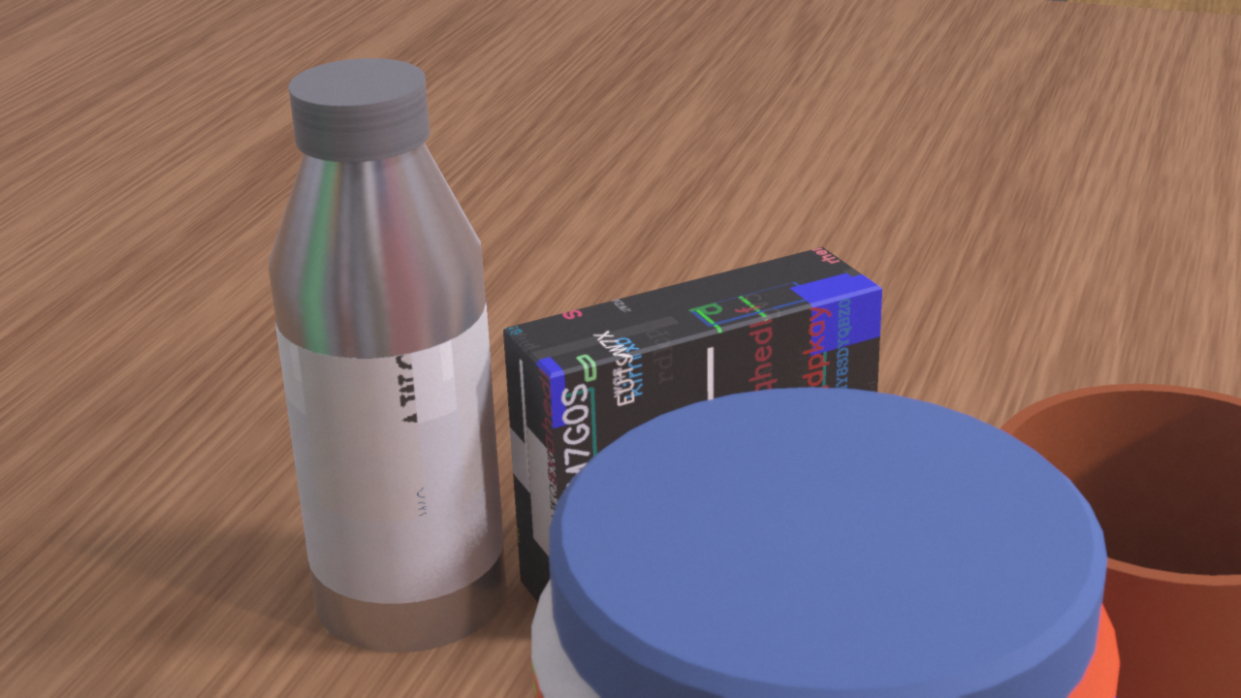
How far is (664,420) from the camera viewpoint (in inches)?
11.31

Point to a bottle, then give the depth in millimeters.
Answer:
(386,367), 400 millimeters

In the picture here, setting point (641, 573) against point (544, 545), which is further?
point (544, 545)

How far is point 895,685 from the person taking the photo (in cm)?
22.8

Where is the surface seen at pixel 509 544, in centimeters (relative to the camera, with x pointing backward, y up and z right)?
(-47.7, -5.2, -3.0)

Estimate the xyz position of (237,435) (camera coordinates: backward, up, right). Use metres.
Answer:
(-0.531, -0.026, -0.114)

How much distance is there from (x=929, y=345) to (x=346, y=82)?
0.797 feet

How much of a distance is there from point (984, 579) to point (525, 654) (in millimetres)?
207

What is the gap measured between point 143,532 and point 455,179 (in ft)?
0.810

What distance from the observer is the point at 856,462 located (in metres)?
0.275

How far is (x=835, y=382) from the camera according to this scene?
0.445 meters

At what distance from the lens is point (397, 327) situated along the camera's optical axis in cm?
39.6

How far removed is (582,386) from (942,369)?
0.590ft

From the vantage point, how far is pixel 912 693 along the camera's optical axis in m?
0.228

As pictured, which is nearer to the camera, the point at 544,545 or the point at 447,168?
the point at 544,545

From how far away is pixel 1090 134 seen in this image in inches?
28.21

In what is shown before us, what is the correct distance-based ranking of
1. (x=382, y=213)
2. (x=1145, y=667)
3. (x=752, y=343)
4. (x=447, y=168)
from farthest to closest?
(x=447, y=168) → (x=752, y=343) → (x=382, y=213) → (x=1145, y=667)

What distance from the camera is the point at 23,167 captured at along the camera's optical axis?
0.719m
